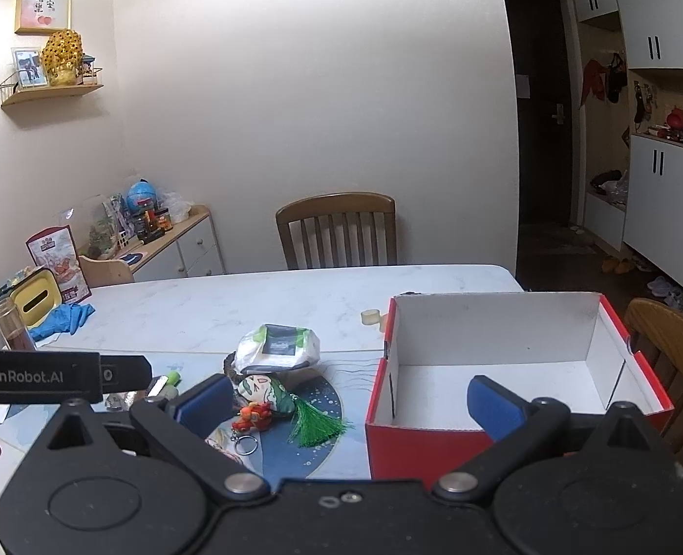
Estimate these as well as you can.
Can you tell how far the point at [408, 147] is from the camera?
Close to 1.32 m.

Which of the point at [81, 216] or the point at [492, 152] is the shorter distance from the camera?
Looks like the point at [81, 216].

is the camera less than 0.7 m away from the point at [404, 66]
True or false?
false

